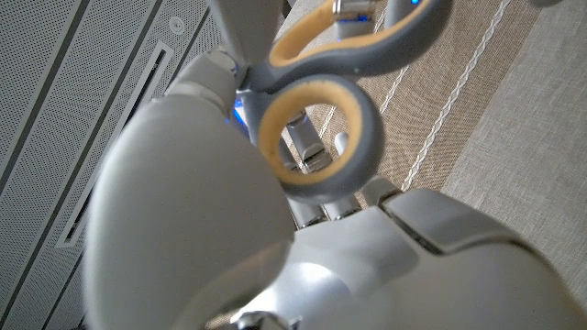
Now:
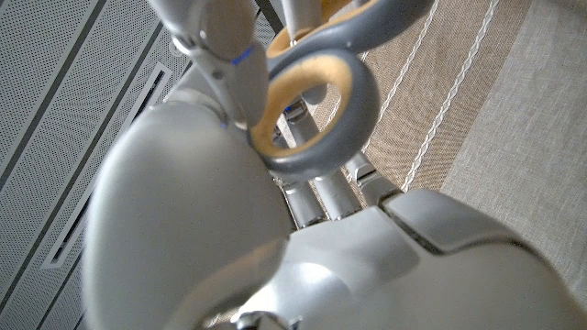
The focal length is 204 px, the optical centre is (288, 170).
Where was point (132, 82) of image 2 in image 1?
[132, 65]
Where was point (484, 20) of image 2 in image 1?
[501, 3]
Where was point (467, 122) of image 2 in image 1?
[477, 110]
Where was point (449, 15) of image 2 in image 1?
out of view
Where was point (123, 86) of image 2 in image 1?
[123, 68]
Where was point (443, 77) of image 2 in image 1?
[454, 62]
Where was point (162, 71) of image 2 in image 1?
[163, 51]
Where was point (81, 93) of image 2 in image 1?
[80, 74]
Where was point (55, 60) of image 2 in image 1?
[53, 40]
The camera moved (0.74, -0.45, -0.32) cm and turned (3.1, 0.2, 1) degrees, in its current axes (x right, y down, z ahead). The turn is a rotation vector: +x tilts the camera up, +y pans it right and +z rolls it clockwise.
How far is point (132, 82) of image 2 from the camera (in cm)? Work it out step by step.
In image 1: (132, 65)
Lens distortion: small, but non-square pixels can throw off triangulation
Estimated depth ≈ 100.9 cm
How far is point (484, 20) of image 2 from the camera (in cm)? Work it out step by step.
In image 1: (501, 3)
Lens distortion: small, but non-square pixels can throw off triangulation
Estimated depth ≈ 41.6 cm
